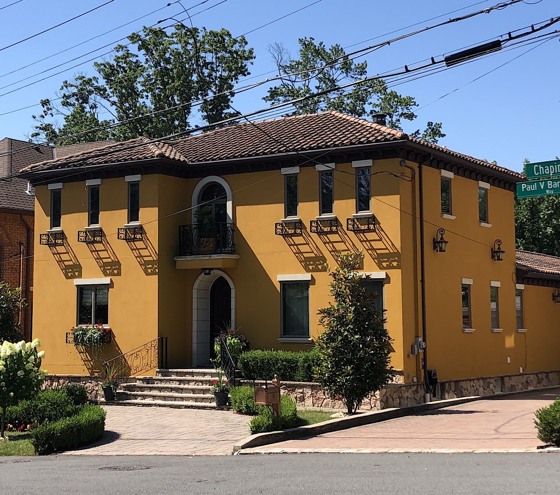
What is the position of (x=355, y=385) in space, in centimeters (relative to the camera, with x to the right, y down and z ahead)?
(182, 334, 1891)

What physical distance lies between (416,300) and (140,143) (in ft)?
30.5

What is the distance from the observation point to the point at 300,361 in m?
21.5

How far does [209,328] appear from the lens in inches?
1014

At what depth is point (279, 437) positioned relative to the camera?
16074 millimetres

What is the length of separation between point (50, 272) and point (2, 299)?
2.92m

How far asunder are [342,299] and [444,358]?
5.77 metres

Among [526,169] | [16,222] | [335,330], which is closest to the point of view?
[526,169]

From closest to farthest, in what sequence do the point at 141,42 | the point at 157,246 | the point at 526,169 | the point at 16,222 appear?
1. the point at 526,169
2. the point at 157,246
3. the point at 16,222
4. the point at 141,42

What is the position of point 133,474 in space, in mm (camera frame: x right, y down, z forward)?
(-2196, 3412, 11718)

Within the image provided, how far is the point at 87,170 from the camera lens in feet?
85.5

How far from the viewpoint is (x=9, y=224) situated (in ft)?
107

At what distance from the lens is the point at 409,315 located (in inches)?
868

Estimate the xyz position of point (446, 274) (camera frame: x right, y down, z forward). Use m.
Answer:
(5.11, 0.83, 24.13)

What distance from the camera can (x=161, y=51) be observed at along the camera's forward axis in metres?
41.5

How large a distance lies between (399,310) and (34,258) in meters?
13.1

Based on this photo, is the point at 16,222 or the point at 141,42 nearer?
the point at 16,222

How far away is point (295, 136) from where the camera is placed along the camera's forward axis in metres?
24.7

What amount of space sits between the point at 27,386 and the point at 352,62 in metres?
29.0

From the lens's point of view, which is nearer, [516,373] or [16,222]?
[516,373]

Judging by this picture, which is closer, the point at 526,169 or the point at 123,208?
the point at 526,169

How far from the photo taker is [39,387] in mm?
19205

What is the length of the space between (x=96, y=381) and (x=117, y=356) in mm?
1052
